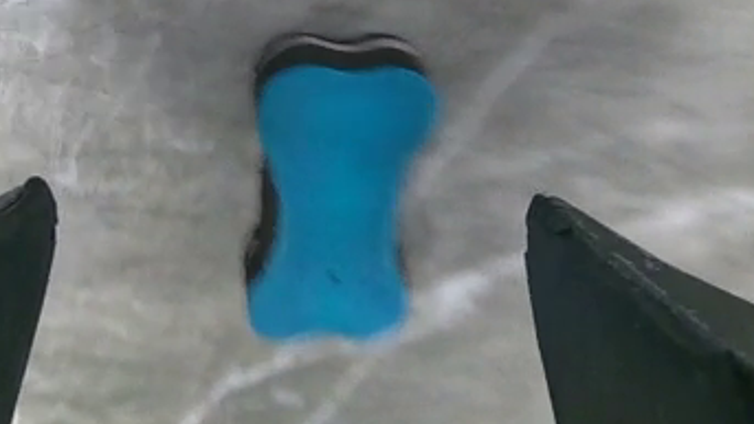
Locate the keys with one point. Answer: No keys in this image
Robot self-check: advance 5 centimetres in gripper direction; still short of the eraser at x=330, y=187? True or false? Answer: False
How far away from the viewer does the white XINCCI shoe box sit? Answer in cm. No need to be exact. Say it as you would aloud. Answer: No white XINCCI shoe box in view
